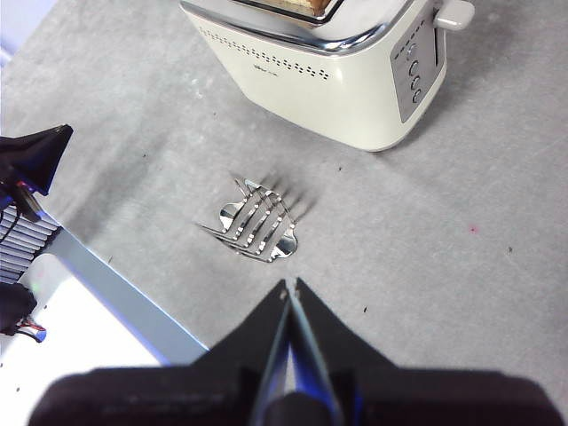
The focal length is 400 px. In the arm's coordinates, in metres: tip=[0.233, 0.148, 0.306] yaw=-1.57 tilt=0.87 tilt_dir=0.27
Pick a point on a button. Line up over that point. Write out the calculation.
Button: at (413, 49)
Where the gripper would land: (382, 377)
Error right in the image ≈ 0.061 m
Error up in the image ≈ 0.250 m
Image right, in the arm's axes = (cos(yaw), sin(yaw)) = (cos(-1.57), sin(-1.57)) = (0.001, -1.000)
Image up, in the arm's axes = (-sin(yaw), cos(yaw)) = (1.000, 0.001)
Move = error right · image right + error up · image up = 0.061 · (0.001, -1.000) + 0.250 · (1.000, 0.001) = (0.250, -0.061) m
Target = tip + move = (0.233, 0.148) + (0.250, -0.061) = (0.483, 0.087) m
Distance to move = √(0.250² + (-0.061)²) = 0.257 m
Lined up before the move (within 0.02 m)? 0.257 ≥ 0.02, so no
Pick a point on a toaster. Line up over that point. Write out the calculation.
Toaster: at (351, 70)
Where the gripper would land: (382, 377)
Error right in the image ≈ 0.010 m, after correcting for the viewing angle (in raw pixels, the point is left of the landing spot)
Error up in the image ≈ 0.219 m
Image right, in the arm's axes = (cos(yaw), sin(yaw)) = (cos(-1.57), sin(-1.57)) = (0.001, -1.000)
Image up, in the arm's axes = (-sin(yaw), cos(yaw)) = (1.000, 0.001)
Move = error right · image right + error up · image up = 0.010 · (0.001, -1.000) + 0.219 · (1.000, 0.001) = (0.219, -0.010) m
Target = tip + move = (0.233, 0.148) + (0.219, -0.010) = (0.452, 0.138) m
Distance to move = √(0.219² + (-0.010)²) = 0.219 m
Lined up before the move (within 0.02 m)? 0.219 ≥ 0.02, so no
